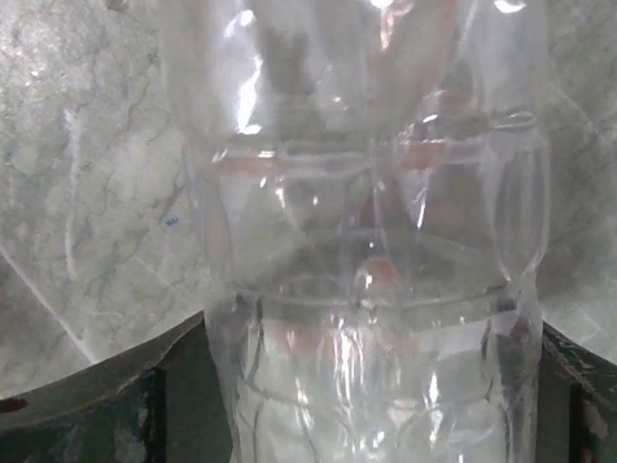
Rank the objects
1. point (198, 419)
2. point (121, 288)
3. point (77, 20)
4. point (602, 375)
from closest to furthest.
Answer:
point (602, 375) → point (198, 419) → point (77, 20) → point (121, 288)

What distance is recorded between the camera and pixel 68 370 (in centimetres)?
17.8

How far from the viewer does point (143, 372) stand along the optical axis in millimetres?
95

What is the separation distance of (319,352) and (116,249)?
68 mm

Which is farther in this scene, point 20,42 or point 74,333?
point 74,333

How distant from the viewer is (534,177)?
0.420ft

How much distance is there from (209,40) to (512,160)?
7.2 centimetres

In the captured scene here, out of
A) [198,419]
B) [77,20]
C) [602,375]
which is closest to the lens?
[602,375]

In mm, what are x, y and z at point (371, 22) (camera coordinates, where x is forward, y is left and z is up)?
(116, -13, 43)

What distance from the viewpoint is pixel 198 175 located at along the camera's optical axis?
143 mm

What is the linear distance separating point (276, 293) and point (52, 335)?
3.27 inches

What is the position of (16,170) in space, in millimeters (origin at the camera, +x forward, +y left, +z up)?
(152, 72, 15)

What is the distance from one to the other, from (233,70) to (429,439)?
0.091 metres

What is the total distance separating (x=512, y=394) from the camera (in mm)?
120

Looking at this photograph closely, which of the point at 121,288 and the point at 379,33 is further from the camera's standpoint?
the point at 121,288

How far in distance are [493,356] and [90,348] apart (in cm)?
11.7

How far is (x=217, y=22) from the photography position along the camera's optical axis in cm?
12.4

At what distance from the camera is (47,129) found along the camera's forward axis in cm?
14.6

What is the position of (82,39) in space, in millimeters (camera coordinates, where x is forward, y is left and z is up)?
(135, 50, 43)

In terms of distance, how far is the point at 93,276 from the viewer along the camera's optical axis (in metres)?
0.162

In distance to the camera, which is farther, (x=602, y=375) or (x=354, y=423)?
(x=354, y=423)

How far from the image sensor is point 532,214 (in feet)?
0.432

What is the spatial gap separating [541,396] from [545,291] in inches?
2.13
